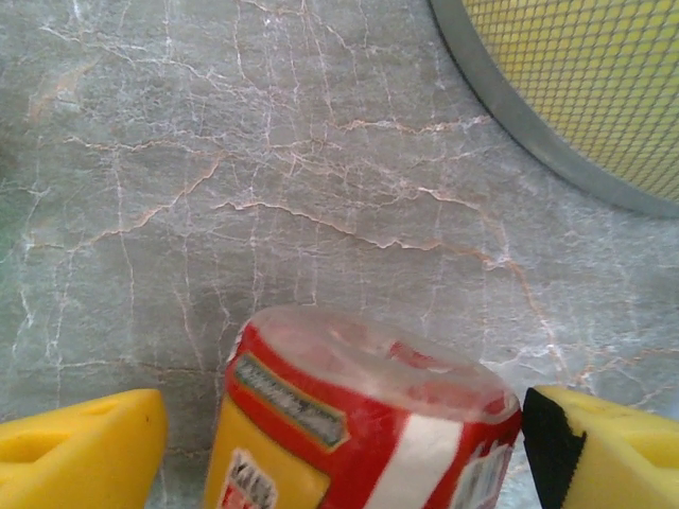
In camera coordinates, pixel (604, 369) has a depth of 15.4 cm.
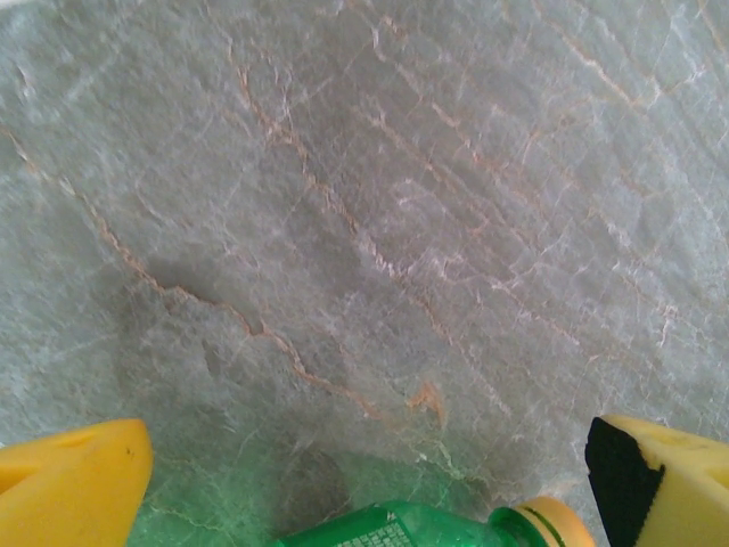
In camera coordinates, pixel (556, 455) has a depth of 19.0 cm.
